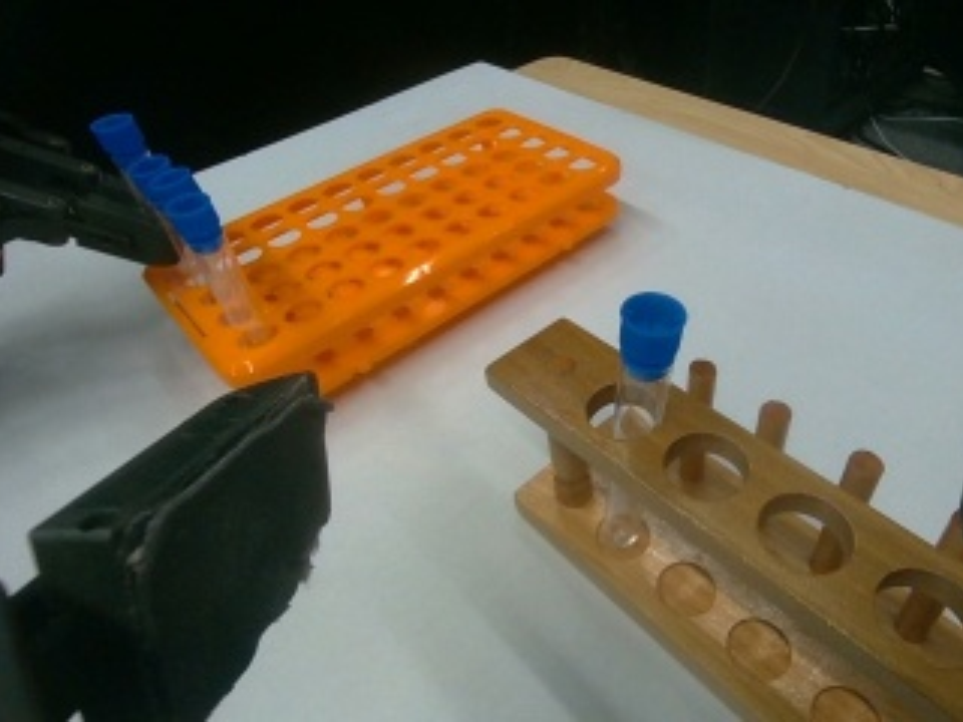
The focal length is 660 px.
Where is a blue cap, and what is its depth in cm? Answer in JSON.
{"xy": [654, 314], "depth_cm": 16.5}
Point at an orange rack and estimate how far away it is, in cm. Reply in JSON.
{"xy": [392, 245], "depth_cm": 33.7}
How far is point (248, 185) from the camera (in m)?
0.50
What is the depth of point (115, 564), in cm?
5.3
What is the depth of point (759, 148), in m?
0.52
